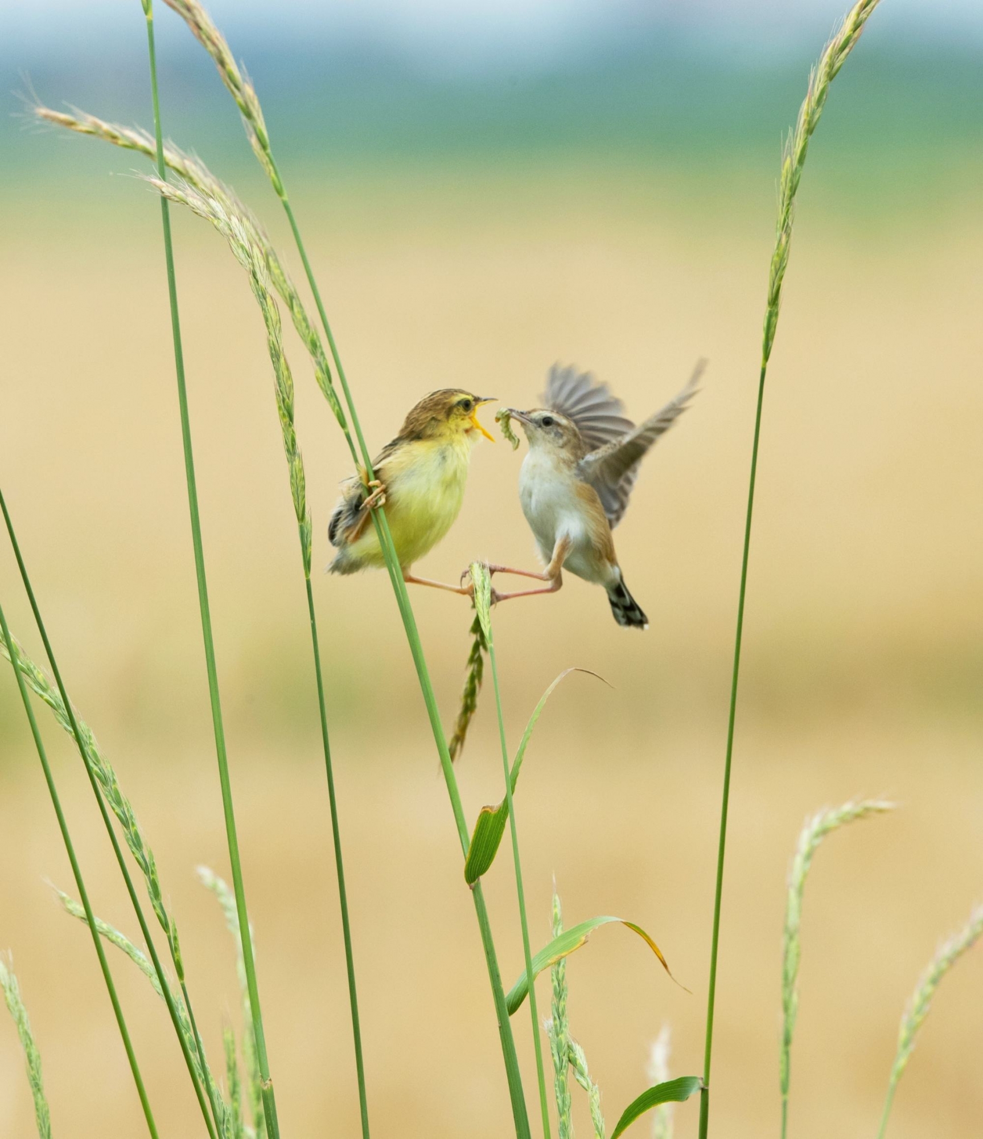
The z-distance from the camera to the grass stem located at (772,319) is 48.2 centimeters.
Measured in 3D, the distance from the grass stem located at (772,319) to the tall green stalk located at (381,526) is 11.8 centimeters.
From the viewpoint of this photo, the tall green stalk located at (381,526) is 47.4 centimeters away.
